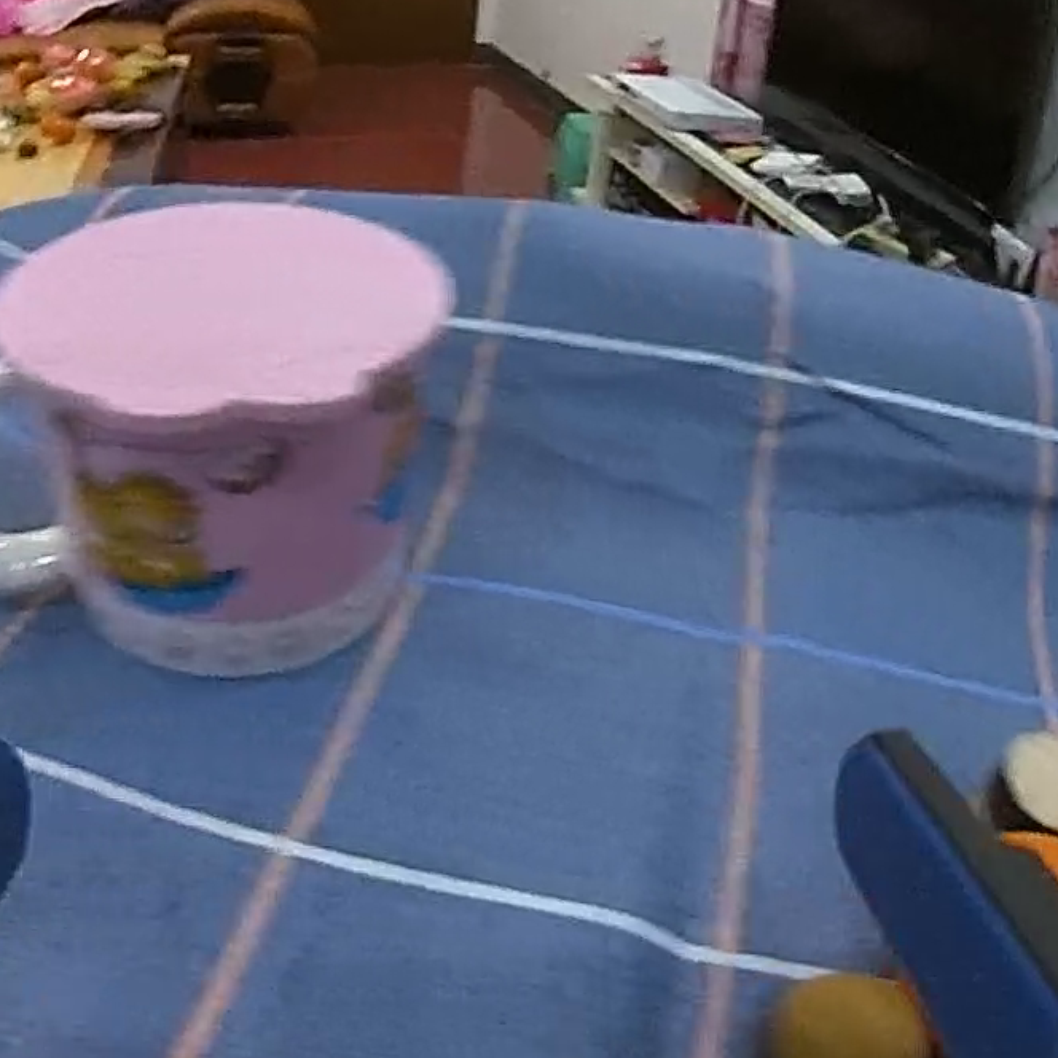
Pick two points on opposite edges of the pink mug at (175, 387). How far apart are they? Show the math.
True span ≈ 11.2 cm
Edge pixels: (128, 650), (209, 204)
Span in pixels = √((209 - 128)² + (650 - 204)²) = 453 px
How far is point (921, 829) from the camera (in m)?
0.09
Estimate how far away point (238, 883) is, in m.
0.17
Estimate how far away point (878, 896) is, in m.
0.09
